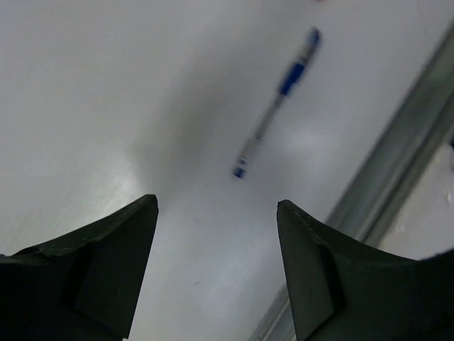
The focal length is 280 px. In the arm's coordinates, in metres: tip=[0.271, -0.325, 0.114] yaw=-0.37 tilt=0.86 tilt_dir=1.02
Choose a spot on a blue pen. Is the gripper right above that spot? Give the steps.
Blue pen: at (277, 99)
Where the gripper would land: (197, 186)
Offset right in the picture ~ 0.072 m
Offset up in the picture ~ 0.078 m
Picture right, in the arm's axes = (cos(yaw), sin(yaw)) = (cos(-0.37), sin(-0.37)) = (0.932, -0.362)
Picture up, in the arm's axes = (-sin(yaw), cos(yaw)) = (0.362, 0.932)
Move = offset right * picture right + offset up * picture up = 0.072 * (0.932, -0.362) + 0.078 * (0.362, 0.932) = (0.095, 0.047) m
New position = tip + move = (0.271, -0.325) + (0.095, 0.047) = (0.366, -0.278) m
Distance to move = sqrt(0.095**2 + 0.047**2) = 0.106 m
Lined up (within 0.02 m)? 0.106 >= 0.02, so no
